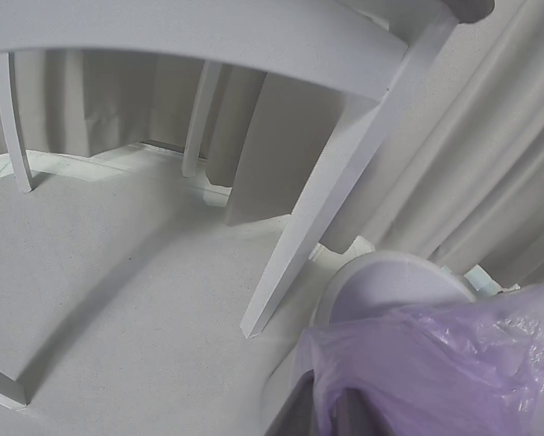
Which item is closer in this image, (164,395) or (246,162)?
(164,395)

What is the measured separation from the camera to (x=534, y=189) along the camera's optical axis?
42.6cm

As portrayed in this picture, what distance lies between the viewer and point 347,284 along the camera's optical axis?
0.197 metres

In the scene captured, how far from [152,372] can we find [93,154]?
1.394 ft

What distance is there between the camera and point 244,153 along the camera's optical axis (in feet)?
1.310

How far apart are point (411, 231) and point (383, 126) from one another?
38.4 centimetres

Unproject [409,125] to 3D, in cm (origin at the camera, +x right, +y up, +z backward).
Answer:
(19.5, 13.8, -34.4)

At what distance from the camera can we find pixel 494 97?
31.4 centimetres

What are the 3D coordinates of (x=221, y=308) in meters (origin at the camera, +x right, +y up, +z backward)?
(-0.081, -0.137, -0.402)

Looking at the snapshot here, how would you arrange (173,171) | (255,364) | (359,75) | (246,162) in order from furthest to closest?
(173,171), (246,162), (255,364), (359,75)

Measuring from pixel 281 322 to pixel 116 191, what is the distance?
1.324 ft

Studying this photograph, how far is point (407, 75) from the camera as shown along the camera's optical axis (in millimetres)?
132

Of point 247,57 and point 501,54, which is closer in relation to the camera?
point 247,57

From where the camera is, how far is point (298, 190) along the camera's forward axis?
516mm

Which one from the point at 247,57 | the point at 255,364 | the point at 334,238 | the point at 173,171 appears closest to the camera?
the point at 247,57

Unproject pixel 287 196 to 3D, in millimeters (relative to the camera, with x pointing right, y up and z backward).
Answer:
(30, 41, -516)

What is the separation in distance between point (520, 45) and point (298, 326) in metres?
0.594

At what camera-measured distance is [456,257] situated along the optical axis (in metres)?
0.596

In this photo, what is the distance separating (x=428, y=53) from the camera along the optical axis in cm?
12.3

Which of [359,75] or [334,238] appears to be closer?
[359,75]

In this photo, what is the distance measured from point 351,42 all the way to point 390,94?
4.7 centimetres

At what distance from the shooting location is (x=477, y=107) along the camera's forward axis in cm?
34.6

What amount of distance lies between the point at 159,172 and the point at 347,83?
21.24 inches
